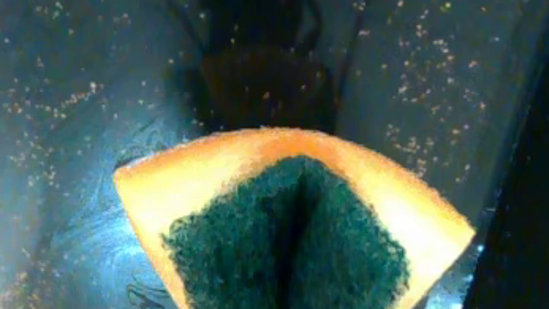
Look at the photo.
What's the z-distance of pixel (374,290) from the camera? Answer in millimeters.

69 millimeters

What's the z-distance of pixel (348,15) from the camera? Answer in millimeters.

148 millimeters

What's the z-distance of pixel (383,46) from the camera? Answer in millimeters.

151 millimeters

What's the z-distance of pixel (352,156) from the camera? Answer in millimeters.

77 millimeters

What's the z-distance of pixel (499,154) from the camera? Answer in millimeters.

163 millimeters

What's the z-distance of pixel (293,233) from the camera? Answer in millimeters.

74 millimeters

